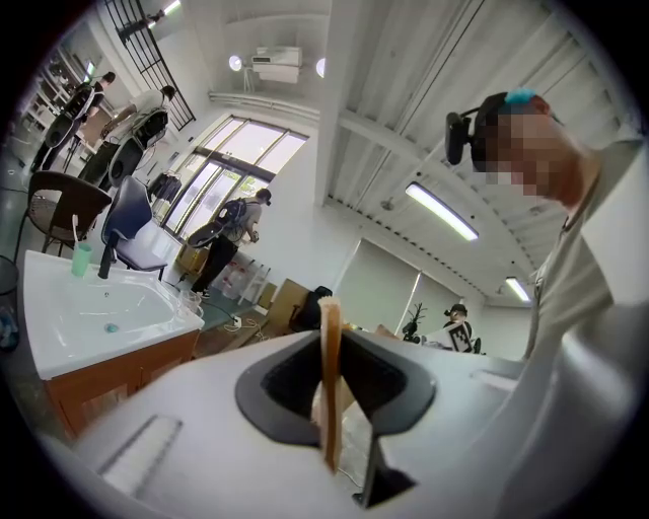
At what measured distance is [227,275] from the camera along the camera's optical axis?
2197 mm

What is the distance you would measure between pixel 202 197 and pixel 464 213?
5489 mm

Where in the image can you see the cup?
(80, 261)

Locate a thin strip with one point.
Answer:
(331, 356)

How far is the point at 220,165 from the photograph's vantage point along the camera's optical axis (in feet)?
11.091

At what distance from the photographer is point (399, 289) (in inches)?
129.09

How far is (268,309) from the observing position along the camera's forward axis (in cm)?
270.4

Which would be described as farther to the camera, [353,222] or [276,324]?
[353,222]

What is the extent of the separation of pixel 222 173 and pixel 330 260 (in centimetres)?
372.6

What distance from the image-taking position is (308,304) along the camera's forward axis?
266.9 centimetres

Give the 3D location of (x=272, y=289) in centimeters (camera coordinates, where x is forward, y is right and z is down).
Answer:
(278.4, -104.8, 60.1)

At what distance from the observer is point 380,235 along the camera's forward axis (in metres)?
3.164

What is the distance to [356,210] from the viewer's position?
10.298ft

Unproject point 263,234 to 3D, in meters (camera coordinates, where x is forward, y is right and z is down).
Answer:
(2.941, -1.298, -0.469)

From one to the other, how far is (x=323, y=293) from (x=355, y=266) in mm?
904

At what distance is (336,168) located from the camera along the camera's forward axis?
2.278m

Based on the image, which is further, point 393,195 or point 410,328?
point 410,328

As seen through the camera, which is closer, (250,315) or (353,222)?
(250,315)

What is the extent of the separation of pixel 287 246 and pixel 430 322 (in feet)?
12.788
